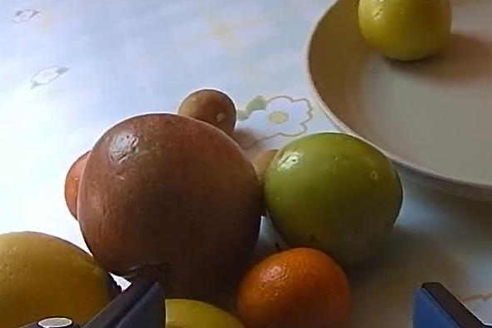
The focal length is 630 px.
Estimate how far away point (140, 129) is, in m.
0.202
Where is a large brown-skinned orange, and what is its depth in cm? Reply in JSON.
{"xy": [170, 206], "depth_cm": 19.1}
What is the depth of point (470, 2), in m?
0.337
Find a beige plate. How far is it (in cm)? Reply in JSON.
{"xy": [487, 143], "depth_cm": 25.5}
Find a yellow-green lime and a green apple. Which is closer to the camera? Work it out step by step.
Yellow-green lime: at (405, 14), depth ~ 28.7 cm
Green apple: at (333, 198), depth ~ 20.0 cm
Depths: 20.0 < 28.7
Answer: green apple
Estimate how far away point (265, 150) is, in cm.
28.3
